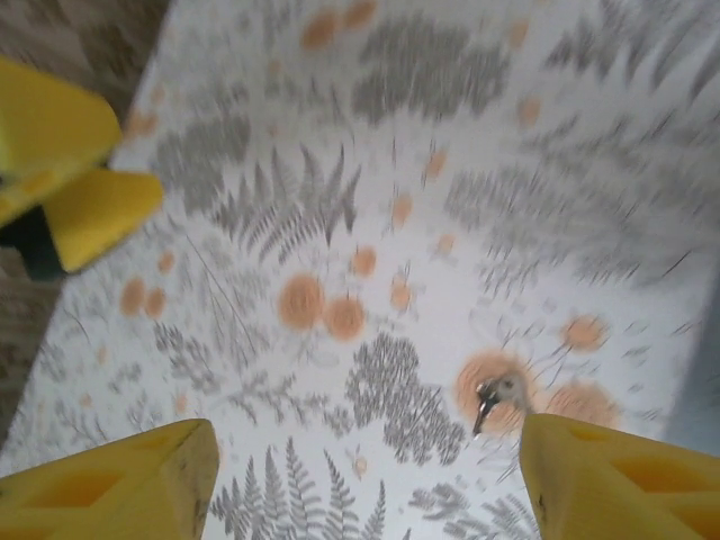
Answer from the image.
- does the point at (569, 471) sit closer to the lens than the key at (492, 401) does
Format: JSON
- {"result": true}
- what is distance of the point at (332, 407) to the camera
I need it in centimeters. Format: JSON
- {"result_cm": 28.0}
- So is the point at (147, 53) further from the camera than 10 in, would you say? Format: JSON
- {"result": true}
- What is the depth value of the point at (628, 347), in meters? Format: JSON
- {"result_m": 0.204}
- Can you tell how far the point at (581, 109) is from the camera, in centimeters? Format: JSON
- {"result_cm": 24.2}
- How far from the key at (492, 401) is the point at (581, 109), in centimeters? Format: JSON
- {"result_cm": 16.7}
